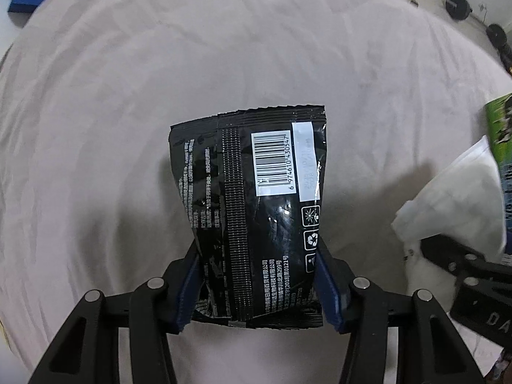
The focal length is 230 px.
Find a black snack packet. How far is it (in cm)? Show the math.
Position in the image: (255, 195)
Opposite edges: (187, 217), (319, 217)
Apparent size = 319 - 187 = 132 px
Real size ≈ 5.8 cm
Depth = focal length · real size / apparent size = 230 · 5.8 / 132 = 10.1 cm
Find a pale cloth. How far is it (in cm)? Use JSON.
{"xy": [145, 78], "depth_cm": 19.5}
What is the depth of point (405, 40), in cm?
20.6
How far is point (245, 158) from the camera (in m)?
0.094
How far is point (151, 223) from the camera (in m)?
0.186
